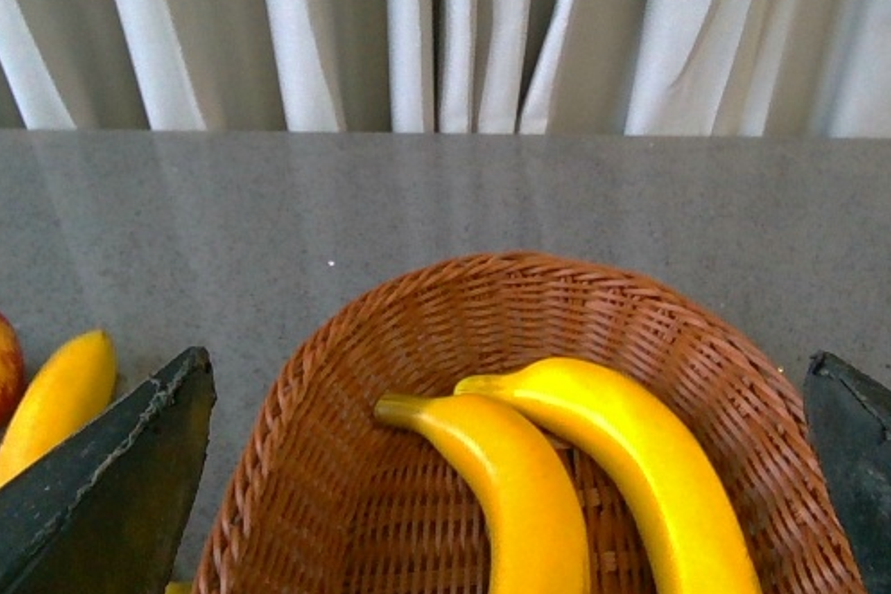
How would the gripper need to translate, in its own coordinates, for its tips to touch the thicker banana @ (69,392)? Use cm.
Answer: 20.3 centimetres left, 19.2 centimetres down, 19.1 centimetres forward
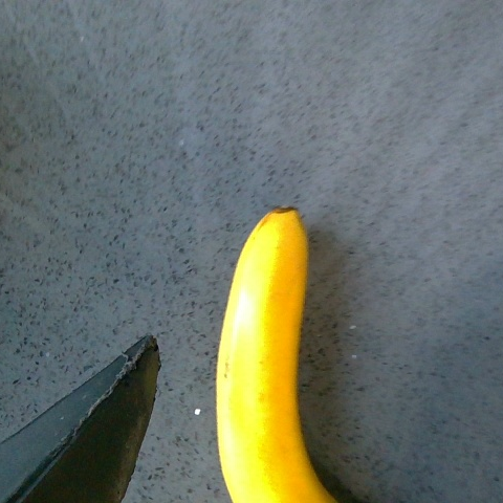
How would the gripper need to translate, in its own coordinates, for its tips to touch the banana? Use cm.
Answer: 2.1 centimetres left, 9.6 centimetres down, 3.3 centimetres forward
